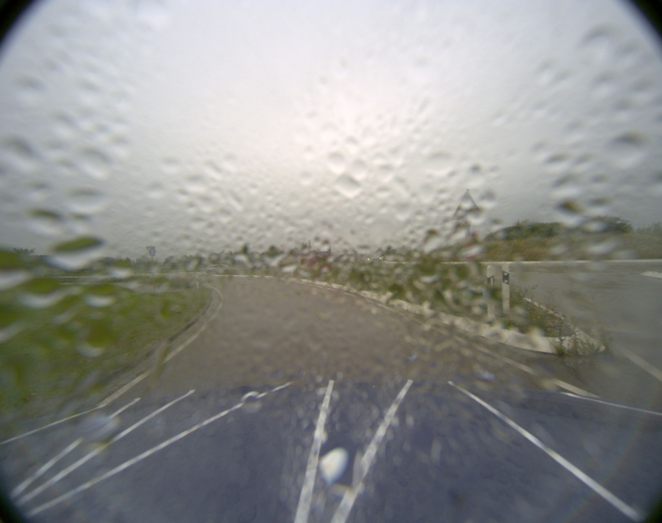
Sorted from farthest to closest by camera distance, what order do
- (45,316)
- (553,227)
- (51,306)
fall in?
(553,227) → (51,306) → (45,316)

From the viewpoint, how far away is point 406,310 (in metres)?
6.61

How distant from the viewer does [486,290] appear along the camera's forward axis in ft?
15.4

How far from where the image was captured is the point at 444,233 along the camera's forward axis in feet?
20.1

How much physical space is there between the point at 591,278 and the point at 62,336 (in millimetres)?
18909

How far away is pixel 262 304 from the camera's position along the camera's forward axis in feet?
32.2

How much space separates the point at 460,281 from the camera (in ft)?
32.5

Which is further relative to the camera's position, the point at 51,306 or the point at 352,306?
the point at 51,306

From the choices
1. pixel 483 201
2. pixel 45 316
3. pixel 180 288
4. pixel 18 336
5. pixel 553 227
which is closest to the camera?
pixel 483 201

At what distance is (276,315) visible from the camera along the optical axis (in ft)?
25.4

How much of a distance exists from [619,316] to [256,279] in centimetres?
2203

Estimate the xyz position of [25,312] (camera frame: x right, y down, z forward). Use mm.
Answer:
(-11833, 1864, 8975)

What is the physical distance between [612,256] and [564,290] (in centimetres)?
1461

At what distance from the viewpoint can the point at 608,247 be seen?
17.9m

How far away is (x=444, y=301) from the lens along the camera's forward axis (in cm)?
561

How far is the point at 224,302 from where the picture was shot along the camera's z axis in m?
10.9

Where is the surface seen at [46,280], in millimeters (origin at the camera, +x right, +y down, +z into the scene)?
(-3983, 233, 3238)

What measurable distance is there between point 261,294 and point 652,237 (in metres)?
32.1

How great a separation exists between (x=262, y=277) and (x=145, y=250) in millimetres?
10964

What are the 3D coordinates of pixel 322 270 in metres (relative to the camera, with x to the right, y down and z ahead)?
(-0.92, 0.60, 22.44)

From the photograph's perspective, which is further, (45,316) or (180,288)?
(180,288)

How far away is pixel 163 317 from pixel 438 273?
11451 millimetres

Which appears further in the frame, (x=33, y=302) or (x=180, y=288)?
(x=180, y=288)
